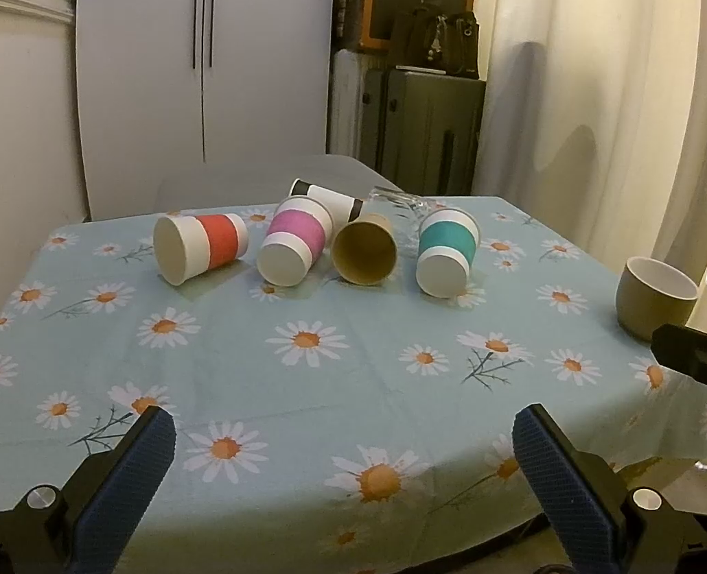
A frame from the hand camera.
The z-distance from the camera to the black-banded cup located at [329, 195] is 52.8 cm.
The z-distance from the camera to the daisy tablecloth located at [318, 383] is 32.2 cm.
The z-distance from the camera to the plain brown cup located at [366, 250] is 45.8 cm.
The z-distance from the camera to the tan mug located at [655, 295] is 35.8 cm.
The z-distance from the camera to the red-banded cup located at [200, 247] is 41.4 cm.
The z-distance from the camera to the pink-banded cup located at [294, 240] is 42.2 cm.
